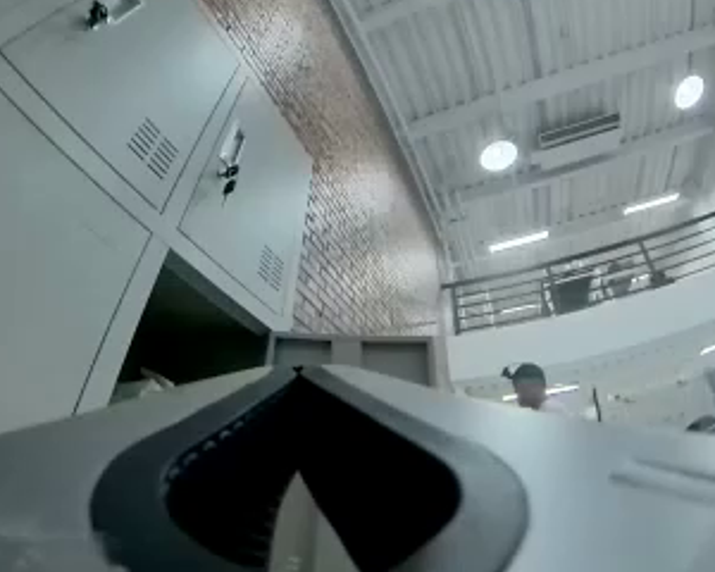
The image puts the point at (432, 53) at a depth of 3.57m.
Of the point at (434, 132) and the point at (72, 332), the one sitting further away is the point at (434, 132).
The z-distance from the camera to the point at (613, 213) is 5.42m.
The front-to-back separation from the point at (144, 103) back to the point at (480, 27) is 2.96m.
